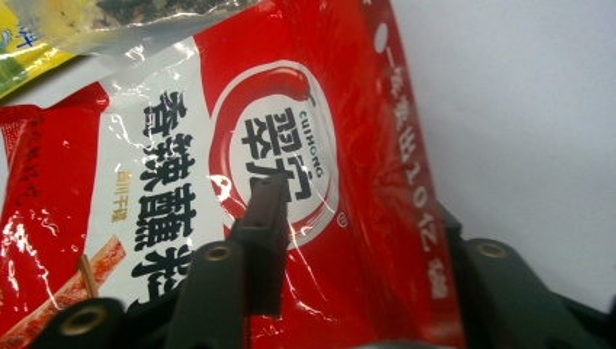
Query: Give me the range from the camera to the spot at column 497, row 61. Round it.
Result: ~13 centimetres.
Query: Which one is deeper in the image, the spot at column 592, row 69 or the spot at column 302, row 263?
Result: The spot at column 592, row 69.
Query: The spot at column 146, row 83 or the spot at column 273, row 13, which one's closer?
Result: The spot at column 273, row 13.
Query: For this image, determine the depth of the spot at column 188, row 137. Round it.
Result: ~14 centimetres.
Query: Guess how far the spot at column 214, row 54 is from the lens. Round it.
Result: ~15 centimetres.
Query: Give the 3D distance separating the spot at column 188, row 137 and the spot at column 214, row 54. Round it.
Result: ~4 centimetres.
